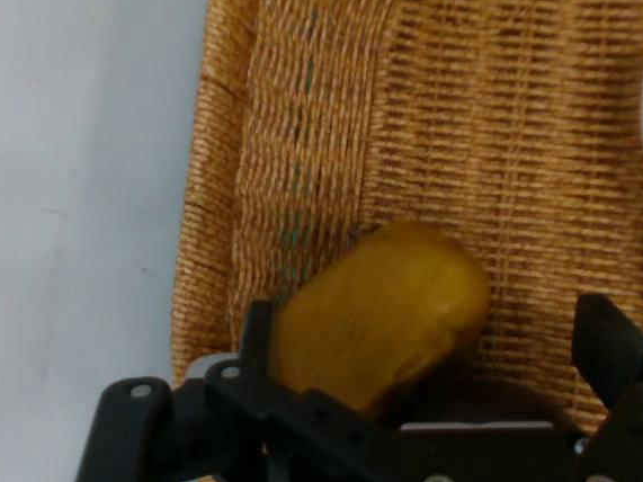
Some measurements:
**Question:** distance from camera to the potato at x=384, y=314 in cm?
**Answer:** Depth: 22.4 cm.

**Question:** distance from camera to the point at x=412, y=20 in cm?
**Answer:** Depth: 28.9 cm.

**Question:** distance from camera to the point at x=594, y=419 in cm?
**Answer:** Depth: 24.6 cm.

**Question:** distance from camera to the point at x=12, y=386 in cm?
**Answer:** Depth: 34.8 cm.

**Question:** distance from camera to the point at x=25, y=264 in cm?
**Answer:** Depth: 35.4 cm.

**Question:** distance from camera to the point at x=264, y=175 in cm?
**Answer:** Depth: 26.9 cm.

